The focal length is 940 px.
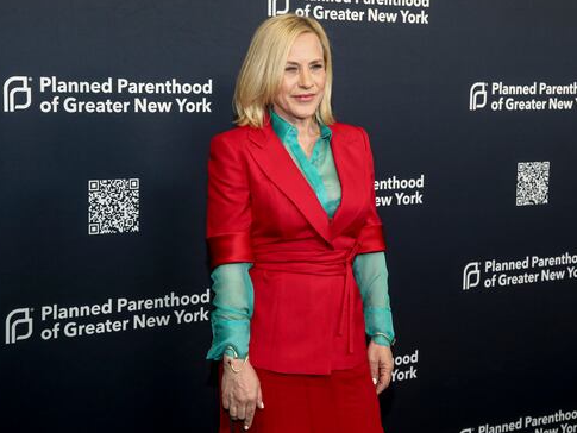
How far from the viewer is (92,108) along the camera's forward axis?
2.70 meters

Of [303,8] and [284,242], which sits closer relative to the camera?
[284,242]

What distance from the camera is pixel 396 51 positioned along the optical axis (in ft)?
10.5

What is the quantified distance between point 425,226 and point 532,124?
612 mm

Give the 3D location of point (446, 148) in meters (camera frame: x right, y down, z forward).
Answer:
(0.57, -0.25, 3.38)

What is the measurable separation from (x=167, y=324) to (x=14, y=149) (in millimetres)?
719

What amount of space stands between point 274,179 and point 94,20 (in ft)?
2.70

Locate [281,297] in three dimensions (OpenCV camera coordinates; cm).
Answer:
(-2, 20, 227)

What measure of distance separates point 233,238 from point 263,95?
36 cm

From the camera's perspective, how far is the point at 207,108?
9.47 feet

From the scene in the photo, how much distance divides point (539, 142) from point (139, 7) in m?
1.66

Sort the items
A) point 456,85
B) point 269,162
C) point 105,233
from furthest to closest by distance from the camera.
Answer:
point 456,85 > point 105,233 > point 269,162

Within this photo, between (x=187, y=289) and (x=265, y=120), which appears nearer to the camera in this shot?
(x=265, y=120)

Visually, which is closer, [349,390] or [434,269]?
[349,390]

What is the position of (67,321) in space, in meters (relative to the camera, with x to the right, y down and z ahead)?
(-0.65, 0.31, 2.75)

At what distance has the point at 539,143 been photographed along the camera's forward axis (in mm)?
3585

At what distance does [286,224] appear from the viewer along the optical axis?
2.24m

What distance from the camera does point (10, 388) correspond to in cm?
271

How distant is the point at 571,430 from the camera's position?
12.7 feet

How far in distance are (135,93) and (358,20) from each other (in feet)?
2.70

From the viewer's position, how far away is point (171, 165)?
9.35ft

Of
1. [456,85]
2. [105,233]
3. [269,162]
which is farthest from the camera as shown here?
[456,85]

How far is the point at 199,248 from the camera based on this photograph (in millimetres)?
2944
